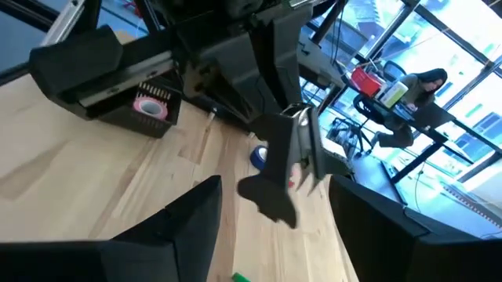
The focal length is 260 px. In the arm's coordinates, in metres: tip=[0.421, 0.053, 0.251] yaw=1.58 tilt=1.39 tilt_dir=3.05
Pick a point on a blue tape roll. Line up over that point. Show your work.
Blue tape roll: pixel (256, 160)
Spot straight below the gripper: (278, 187)
Offset right in the picture: about 0.112 m, after correcting for the viewing angle (in raw pixels, the point is left of the landing spot)
Offset up in the picture: about 0.362 m
Picture right, in the arm's axes = (cos(yaw), sin(yaw)) = (cos(1.58), sin(1.58)) = (-0.009, 1.000)
Picture up, in the arm's axes = (-sin(yaw), cos(yaw)) = (-1.000, -0.009)
Move = offset right * picture right + offset up * picture up = 0.112 * (-0.009, 1.000) + 0.362 * (-1.000, -0.009) = (-0.363, 0.109) m
Goal = tip + move = (0.421, 0.053) + (-0.363, 0.109) = (0.058, 0.162) m
Distance to move = sqrt((-0.363)^2 + 0.109^2) = 0.379 m
Already lined up (within 0.02 m)? 0.379 >= 0.02, so no
